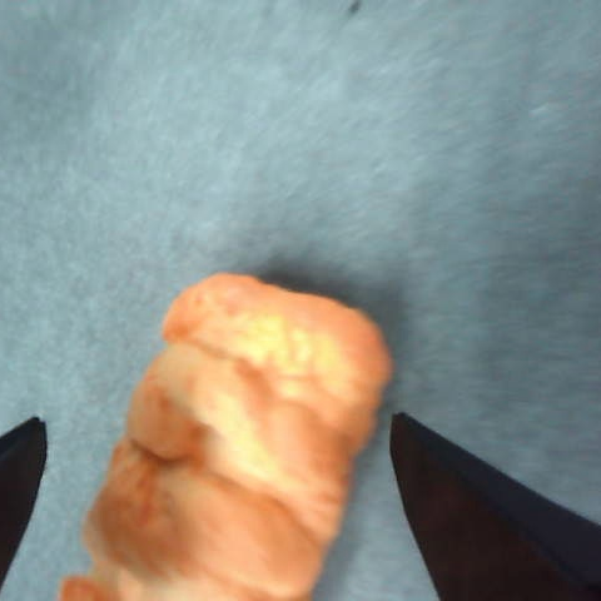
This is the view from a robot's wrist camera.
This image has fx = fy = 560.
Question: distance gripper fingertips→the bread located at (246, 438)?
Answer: Around 0.7 centimeters

